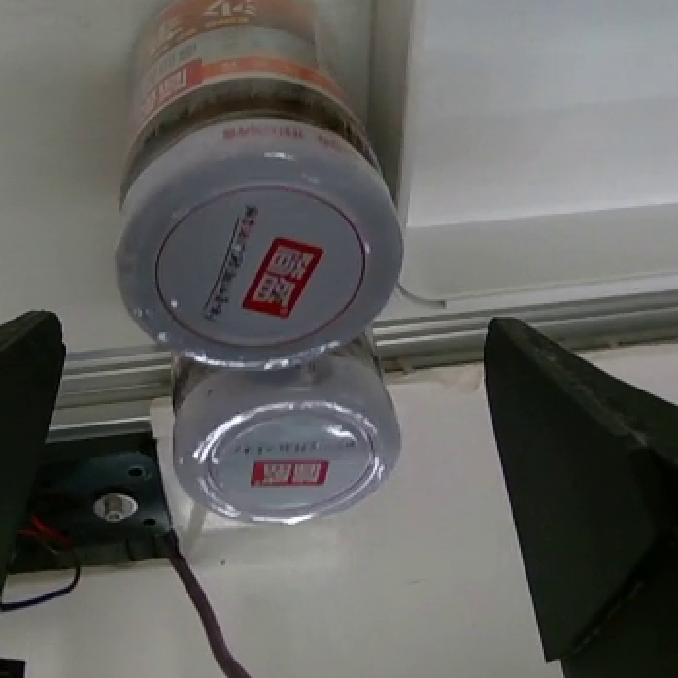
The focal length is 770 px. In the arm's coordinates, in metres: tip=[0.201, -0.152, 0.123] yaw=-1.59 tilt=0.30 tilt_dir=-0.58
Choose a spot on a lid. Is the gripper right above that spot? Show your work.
Lid: pixel (261, 234)
Where the gripper would land: (259, 280)
Error right in the picture ≈ 0.001 m
Error up in the picture ≈ 0.012 m
Picture right, in the arm's axes = (cos(yaw), sin(yaw)) = (cos(-1.59), sin(-1.59)) = (-0.019, -1.000)
Picture up, in the arm's axes = (-sin(yaw), cos(yaw)) = (1.000, -0.019)
Move = error right × picture right + error up × picture up = 0.001 × (-0.019, -1.000) + 0.012 × (1.000, -0.019) = (0.012, -0.001) m
New position = tip + move = (0.201, -0.152) + (0.012, -0.001) = (0.213, -0.153) m
Length of the move = √(0.012² + (-0.001)²) = 0.012 m
Lined up (within 0.02 m)? 0.012 < 0.02, so yes
